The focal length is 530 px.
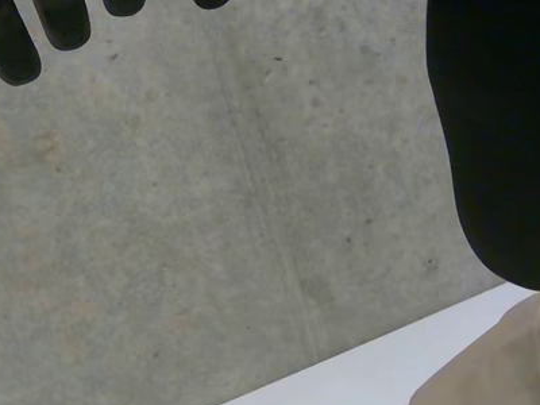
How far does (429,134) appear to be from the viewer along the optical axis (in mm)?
799

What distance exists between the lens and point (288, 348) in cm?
76.0

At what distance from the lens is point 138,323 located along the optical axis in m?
0.695

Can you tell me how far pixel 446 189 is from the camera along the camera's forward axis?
81.4 cm

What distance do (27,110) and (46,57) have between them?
0.229 ft

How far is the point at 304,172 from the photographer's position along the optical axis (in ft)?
2.453

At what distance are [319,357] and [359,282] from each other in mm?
122

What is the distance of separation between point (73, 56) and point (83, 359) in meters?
0.393

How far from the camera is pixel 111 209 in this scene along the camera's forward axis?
674 mm

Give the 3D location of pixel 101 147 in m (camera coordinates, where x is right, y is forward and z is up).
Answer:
(-0.217, 0.665, 0.070)

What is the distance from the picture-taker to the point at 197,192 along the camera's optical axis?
2.317ft

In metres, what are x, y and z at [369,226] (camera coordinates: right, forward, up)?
(0.142, 0.782, -0.034)

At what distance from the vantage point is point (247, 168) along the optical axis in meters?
0.724

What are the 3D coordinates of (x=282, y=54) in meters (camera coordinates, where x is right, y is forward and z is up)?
(0.016, 0.726, 0.202)

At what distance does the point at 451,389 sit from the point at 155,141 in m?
0.453

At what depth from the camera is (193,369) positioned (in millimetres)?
721

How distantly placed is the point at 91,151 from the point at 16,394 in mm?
328

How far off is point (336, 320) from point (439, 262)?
18.2 cm
